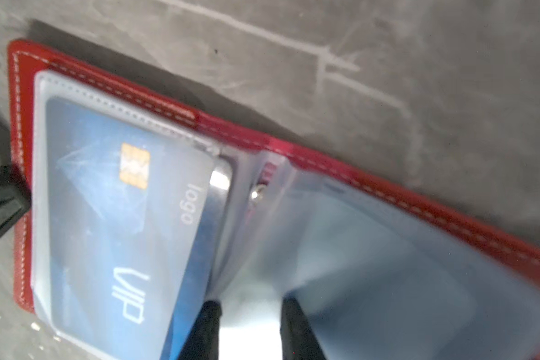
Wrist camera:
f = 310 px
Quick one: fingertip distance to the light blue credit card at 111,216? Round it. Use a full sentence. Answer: The gap from the gripper tips to the light blue credit card at 111,216 is around 5 centimetres.
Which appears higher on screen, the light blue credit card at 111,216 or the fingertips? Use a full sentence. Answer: In the shot, the light blue credit card at 111,216 appears higher than the fingertips.
